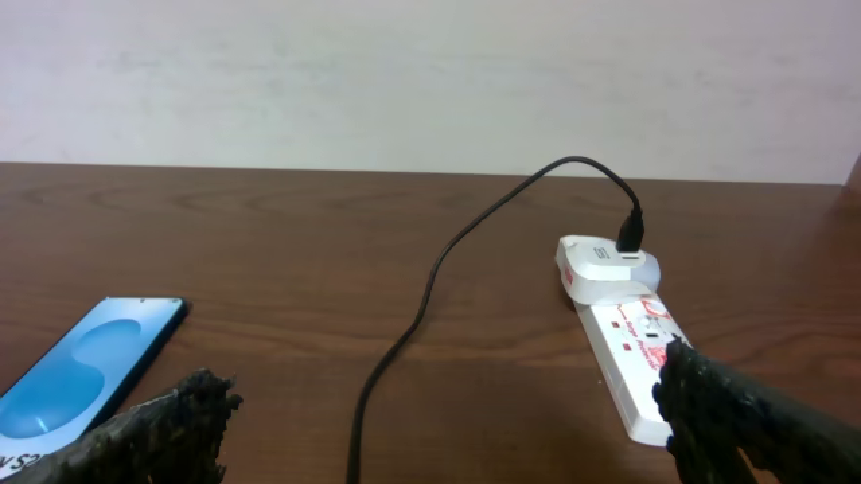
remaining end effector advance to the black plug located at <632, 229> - 23.8 cm
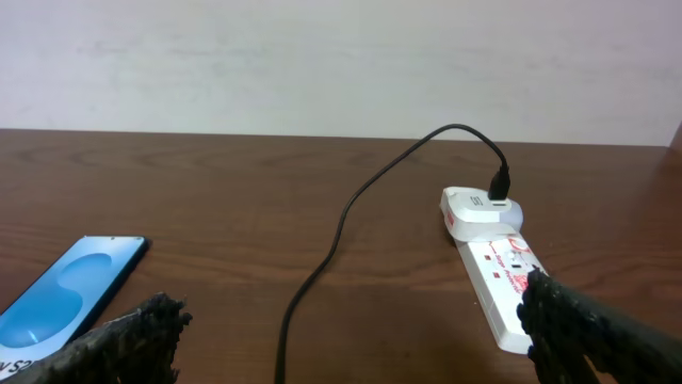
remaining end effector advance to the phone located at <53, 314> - 13.8 cm
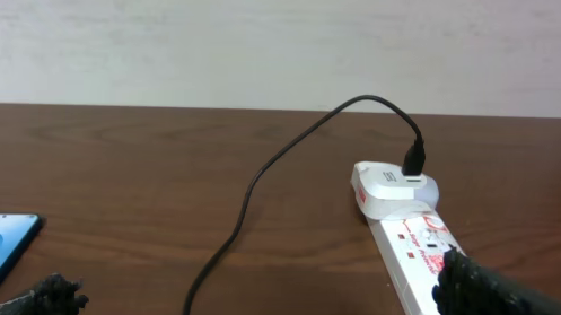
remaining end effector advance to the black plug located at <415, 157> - 23.8 cm
